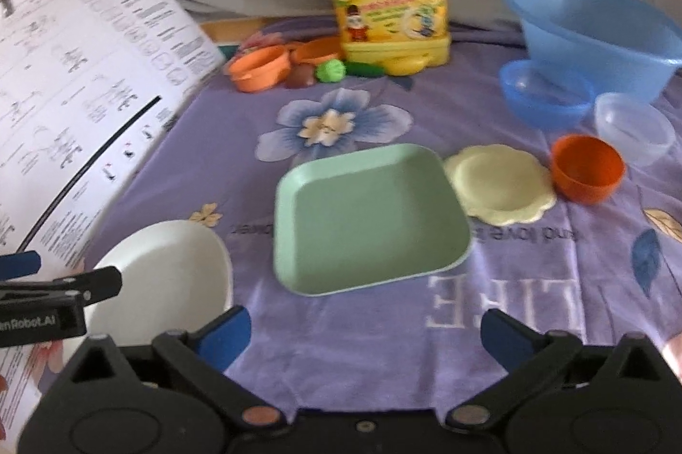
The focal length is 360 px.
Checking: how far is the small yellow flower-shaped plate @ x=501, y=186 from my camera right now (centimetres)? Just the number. 28.2
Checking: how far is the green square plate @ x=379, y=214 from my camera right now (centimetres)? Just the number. 28.4
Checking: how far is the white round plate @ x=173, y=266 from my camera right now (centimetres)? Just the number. 27.0
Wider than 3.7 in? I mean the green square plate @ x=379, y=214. Yes.
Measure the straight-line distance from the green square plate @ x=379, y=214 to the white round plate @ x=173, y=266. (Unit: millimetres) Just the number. 180
